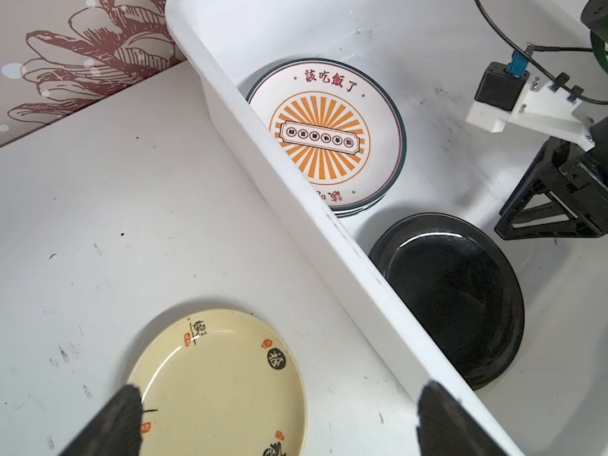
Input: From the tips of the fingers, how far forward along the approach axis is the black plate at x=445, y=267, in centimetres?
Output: The black plate at x=445, y=267: 23.8 centimetres.
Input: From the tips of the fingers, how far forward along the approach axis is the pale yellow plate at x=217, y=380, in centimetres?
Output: The pale yellow plate at x=217, y=380: 16.1 centimetres.
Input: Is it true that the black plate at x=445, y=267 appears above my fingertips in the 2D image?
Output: Yes.
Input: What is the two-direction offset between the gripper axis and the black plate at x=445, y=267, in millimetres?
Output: The sideways and vertical offset from the gripper's axis to the black plate at x=445, y=267 is 171 millimetres right and 148 millimetres down.
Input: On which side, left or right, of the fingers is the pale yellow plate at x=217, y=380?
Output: The pale yellow plate at x=217, y=380? left.
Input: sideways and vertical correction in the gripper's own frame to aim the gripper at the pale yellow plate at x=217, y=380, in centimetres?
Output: It's 5.1 centimetres left and 20.1 centimetres down in the gripper's frame.
